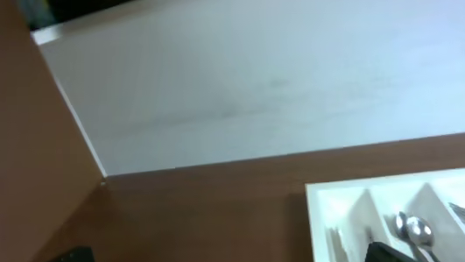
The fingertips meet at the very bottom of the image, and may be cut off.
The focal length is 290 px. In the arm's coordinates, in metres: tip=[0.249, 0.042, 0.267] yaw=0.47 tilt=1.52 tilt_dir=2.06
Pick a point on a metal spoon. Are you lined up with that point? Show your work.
Metal spoon: at (420, 233)
Spot straight below the gripper: below the picture
Offset right in the picture ≈ 0.205 m
Offset up in the picture ≈ 0.222 m
Picture right, in the arm's axes = (cos(yaw), sin(yaw)) = (cos(0.47), sin(0.47)) = (0.892, 0.453)
Picture up, in the arm's axes = (-sin(yaw), cos(yaw)) = (-0.453, 0.892)
Move = offset right * picture right + offset up * picture up = 0.205 * (0.892, 0.453) + 0.222 * (-0.453, 0.892) = (0.082, 0.291) m
New position = tip + move = (0.249, 0.042) + (0.082, 0.291) = (0.331, 0.333) m
Distance to move = sqrt(0.082^2 + 0.291^2) = 0.302 m
Lined up (within 0.02 m)? 0.302 >= 0.02, so no
